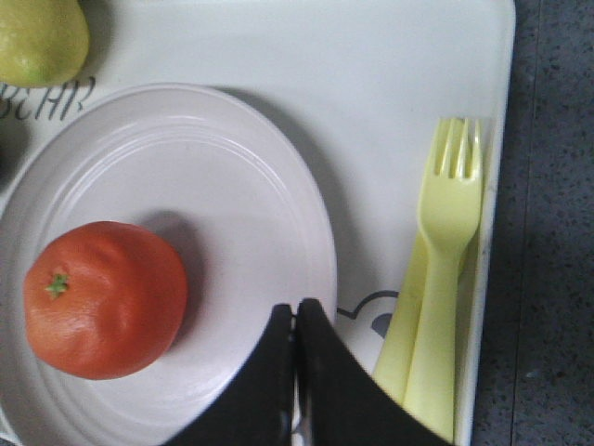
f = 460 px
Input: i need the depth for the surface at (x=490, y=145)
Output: Roughly 193mm.
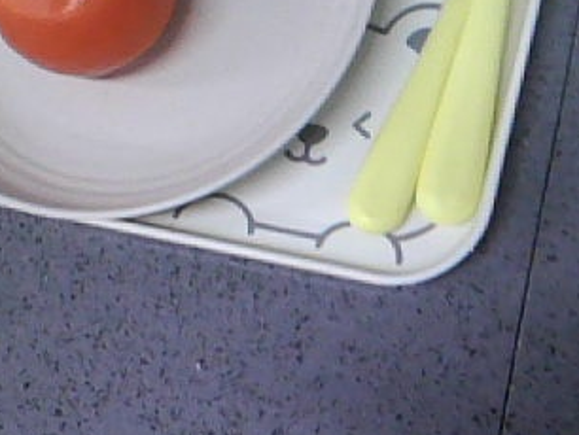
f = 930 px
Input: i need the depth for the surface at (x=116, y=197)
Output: Roughly 355mm.
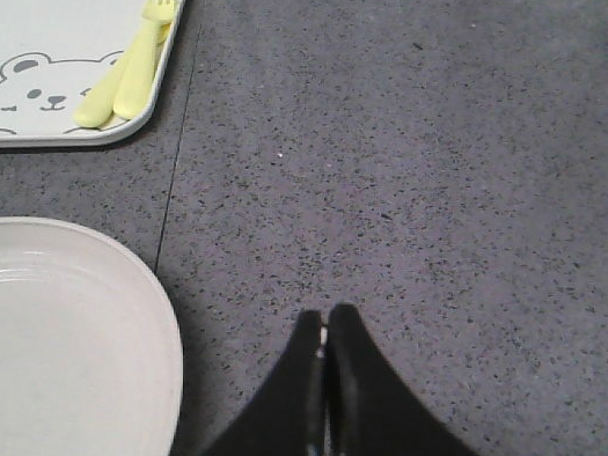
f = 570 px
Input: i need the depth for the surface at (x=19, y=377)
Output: Roughly 266mm.
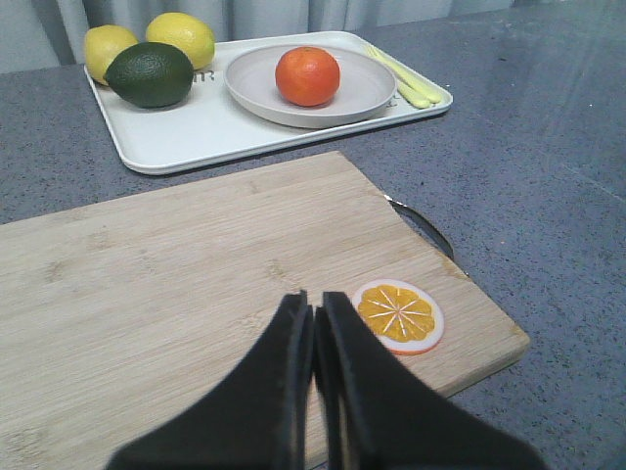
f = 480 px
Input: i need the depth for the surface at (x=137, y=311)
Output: Roughly 294mm.
